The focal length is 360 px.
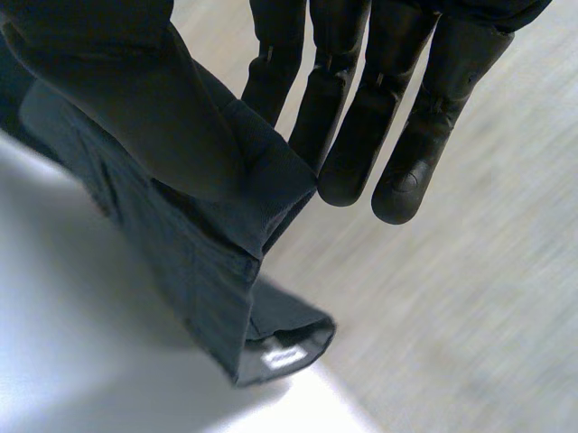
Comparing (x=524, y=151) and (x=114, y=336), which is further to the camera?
(x=524, y=151)

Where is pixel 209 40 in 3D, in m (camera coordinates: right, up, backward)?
(-0.155, 0.355, -0.723)

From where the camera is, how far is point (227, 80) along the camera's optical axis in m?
0.698

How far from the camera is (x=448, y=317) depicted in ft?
1.726

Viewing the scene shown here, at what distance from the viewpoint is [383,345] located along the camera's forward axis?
55.1cm

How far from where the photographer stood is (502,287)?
0.508 meters

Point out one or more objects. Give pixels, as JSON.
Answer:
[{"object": "shorts", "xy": [190, 244]}]

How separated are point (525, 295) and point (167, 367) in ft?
1.574

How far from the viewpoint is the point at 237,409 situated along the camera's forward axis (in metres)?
0.342

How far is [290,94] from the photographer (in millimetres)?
651

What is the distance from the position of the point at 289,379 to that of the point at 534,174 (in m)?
0.450

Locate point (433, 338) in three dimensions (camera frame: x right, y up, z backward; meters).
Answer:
(0.220, -0.188, -0.530)

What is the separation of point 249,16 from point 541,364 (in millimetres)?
762

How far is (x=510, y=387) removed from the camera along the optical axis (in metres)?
0.491

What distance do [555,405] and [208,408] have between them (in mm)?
466

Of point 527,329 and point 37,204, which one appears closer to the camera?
point 37,204

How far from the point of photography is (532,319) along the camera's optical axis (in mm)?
492
